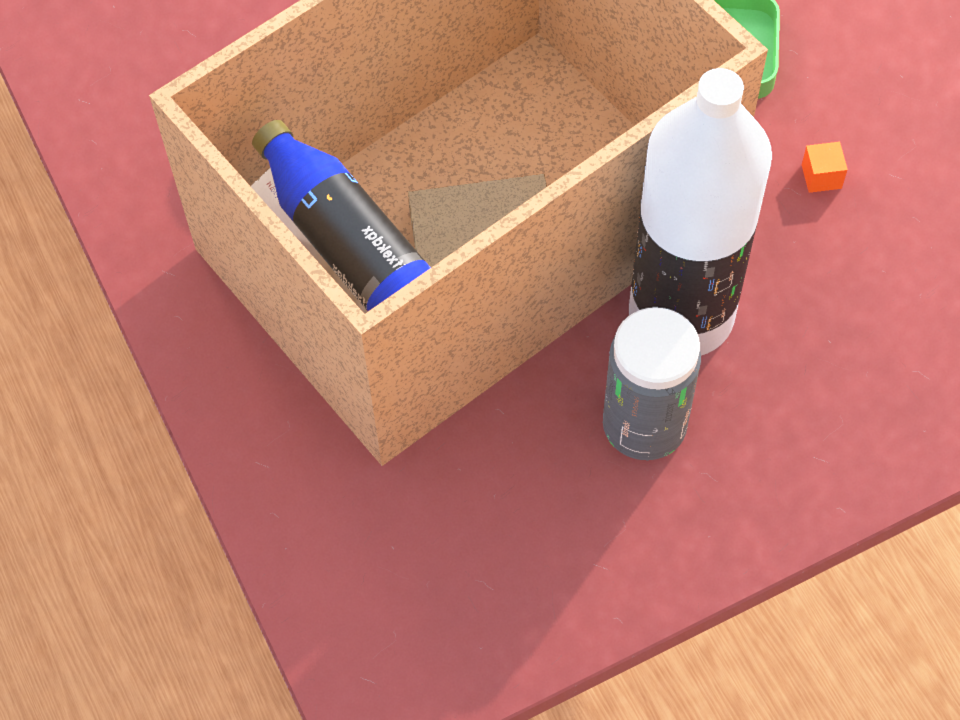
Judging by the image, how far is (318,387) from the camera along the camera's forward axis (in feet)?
4.721

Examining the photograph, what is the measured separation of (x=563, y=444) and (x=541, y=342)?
0.088m

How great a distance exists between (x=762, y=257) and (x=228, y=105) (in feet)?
1.518

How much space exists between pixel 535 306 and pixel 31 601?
3.779 feet

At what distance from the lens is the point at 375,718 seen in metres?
1.324

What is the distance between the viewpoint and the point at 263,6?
1.633m

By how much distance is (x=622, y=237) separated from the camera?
1406 millimetres

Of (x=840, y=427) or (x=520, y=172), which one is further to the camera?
(x=520, y=172)

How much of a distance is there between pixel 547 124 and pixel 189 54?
331mm

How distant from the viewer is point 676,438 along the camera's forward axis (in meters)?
1.393

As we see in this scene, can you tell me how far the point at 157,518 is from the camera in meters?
2.346

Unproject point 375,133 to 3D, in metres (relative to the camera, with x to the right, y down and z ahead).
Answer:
(-0.091, -0.197, 1.549)

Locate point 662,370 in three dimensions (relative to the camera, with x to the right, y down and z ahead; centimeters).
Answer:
(13.3, 0.8, 129.8)

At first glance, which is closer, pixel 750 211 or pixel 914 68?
pixel 750 211

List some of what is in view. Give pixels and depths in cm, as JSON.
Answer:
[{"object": "bottle", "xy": [338, 217], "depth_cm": 132.9}]

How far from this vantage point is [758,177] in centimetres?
125.6

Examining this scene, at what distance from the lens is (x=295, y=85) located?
4.643 ft

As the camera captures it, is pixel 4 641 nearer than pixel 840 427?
No
